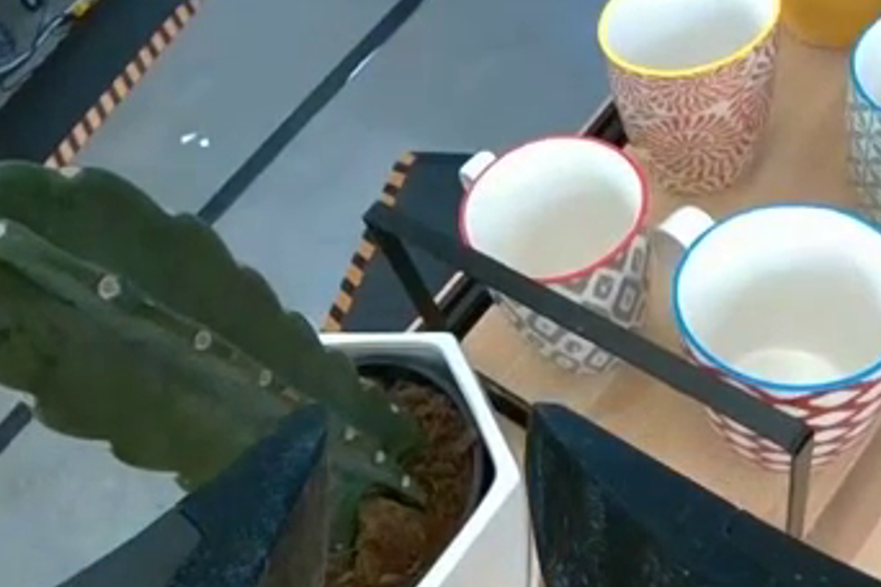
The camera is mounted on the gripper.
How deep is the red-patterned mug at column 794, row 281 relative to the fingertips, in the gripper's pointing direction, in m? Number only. 0.228
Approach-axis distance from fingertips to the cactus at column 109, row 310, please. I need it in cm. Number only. 9.5
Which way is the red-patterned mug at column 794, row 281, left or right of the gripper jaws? right
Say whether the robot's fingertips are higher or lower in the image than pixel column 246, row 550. higher
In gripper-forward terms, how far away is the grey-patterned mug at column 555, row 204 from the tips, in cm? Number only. 29.8
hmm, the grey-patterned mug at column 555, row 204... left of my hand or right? right
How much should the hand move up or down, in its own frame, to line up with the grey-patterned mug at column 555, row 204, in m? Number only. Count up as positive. -0.044
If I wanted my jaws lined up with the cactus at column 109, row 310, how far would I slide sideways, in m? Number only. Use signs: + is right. -0.069
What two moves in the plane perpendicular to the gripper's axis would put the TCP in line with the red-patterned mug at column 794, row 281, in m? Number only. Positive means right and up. [0.174, -0.059]
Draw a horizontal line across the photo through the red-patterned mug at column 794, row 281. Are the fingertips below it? yes
